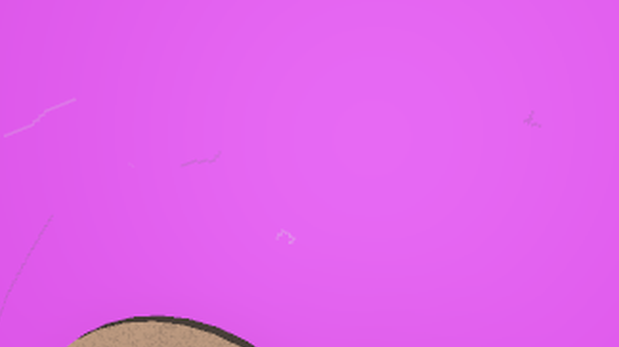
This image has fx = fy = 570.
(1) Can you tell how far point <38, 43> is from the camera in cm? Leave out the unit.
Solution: 13.6
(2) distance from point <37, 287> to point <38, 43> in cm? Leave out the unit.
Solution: 6.1
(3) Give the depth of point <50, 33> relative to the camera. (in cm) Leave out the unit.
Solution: 13.5
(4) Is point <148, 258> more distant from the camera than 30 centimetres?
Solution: no
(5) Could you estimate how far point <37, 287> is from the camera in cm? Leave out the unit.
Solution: 14.5
